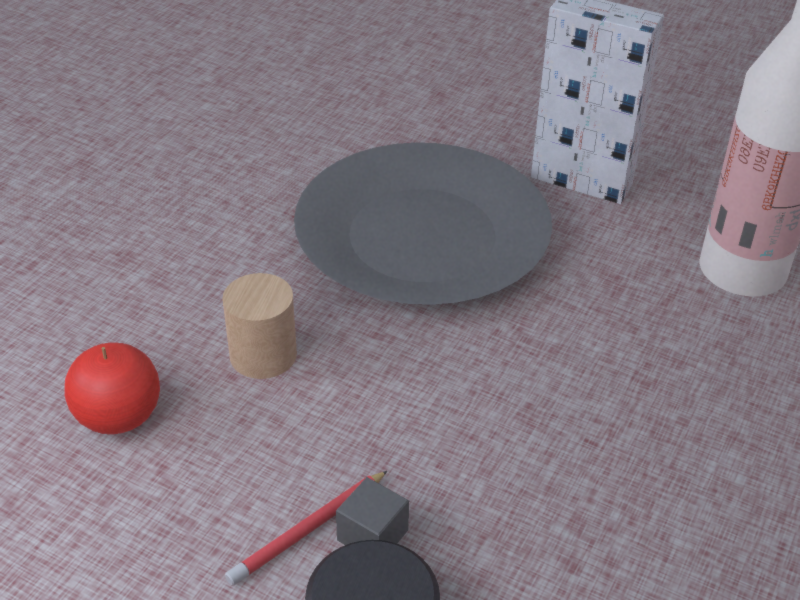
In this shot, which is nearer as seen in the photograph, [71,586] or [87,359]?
[71,586]

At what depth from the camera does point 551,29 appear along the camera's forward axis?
99.2 cm

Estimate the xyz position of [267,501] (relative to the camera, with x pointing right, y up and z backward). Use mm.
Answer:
(-94, -143, -817)

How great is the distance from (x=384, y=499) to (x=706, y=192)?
0.494 metres

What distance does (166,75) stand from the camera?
122.8 centimetres

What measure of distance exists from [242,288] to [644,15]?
410 millimetres

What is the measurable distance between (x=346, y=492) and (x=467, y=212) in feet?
1.118

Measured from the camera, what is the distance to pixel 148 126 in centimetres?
115.7

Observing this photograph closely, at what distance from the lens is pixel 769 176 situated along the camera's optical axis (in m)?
0.900

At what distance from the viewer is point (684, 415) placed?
0.882m

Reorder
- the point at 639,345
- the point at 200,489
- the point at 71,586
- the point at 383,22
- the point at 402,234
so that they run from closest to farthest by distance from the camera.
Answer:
the point at 71,586
the point at 200,489
the point at 639,345
the point at 402,234
the point at 383,22

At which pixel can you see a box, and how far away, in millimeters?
[594,95], 1013 millimeters

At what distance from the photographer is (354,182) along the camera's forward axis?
1072mm

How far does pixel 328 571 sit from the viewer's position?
2.407ft

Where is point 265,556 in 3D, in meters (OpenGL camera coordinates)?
(-0.090, -0.172, -0.772)

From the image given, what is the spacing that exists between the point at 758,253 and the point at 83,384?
1.793 feet

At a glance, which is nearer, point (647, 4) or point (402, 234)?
point (402, 234)

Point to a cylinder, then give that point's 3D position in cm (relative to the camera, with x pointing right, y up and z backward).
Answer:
[260,325], at (-10.5, -1.9, -86.5)

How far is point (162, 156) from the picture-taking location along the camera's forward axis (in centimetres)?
112.0
